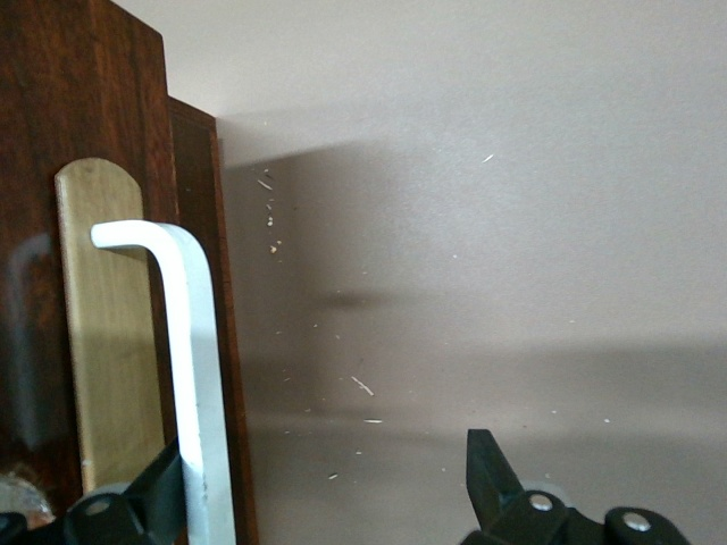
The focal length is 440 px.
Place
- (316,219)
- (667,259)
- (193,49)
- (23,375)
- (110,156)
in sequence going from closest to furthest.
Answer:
(23,375) < (110,156) < (667,259) < (316,219) < (193,49)

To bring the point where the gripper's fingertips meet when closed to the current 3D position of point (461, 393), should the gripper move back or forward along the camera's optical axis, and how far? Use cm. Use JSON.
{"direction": "forward", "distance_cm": 8.5}

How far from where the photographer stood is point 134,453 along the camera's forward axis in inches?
5.48

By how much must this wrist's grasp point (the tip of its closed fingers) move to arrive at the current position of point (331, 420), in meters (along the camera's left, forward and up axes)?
(0.012, 0.114, -0.028)

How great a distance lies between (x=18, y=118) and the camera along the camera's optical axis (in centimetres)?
12.4

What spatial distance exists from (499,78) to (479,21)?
0.034 m

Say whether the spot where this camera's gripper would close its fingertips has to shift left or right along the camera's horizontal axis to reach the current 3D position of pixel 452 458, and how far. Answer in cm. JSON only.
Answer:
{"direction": "right", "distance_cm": 6.0}

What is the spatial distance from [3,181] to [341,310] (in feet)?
0.591

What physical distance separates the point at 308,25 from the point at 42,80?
0.180 m

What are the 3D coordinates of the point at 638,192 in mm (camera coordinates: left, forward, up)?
(-133, 214, 42)

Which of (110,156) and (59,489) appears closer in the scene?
(59,489)

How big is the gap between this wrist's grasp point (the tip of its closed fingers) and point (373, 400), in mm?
105

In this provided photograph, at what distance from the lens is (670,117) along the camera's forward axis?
20.8 cm

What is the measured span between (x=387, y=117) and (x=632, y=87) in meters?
0.125

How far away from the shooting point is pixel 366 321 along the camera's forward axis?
0.267 metres

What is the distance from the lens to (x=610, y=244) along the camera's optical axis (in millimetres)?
220

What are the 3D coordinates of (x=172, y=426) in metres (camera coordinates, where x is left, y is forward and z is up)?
(0.067, 0.151, -0.052)

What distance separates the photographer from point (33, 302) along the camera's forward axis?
0.123m

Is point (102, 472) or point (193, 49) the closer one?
point (102, 472)

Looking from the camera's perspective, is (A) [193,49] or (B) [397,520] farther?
(A) [193,49]

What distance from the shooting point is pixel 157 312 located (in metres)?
0.152

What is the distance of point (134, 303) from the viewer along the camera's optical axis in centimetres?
14.5

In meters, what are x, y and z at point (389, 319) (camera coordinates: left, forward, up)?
(-0.013, 0.262, -0.025)

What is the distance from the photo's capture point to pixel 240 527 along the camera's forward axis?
284 millimetres

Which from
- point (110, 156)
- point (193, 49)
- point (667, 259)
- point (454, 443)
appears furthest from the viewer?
point (193, 49)

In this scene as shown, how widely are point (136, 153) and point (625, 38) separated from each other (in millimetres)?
227

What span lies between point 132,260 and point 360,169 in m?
0.151
